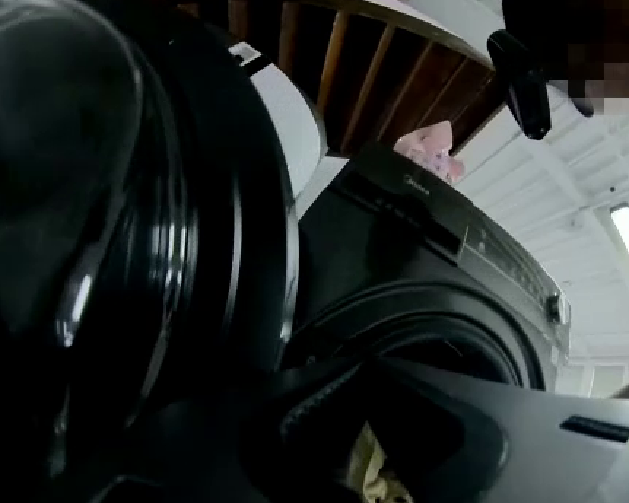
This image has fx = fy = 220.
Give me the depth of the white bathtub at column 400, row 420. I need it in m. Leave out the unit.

Can't see any white bathtub.

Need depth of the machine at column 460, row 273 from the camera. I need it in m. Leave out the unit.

0.245

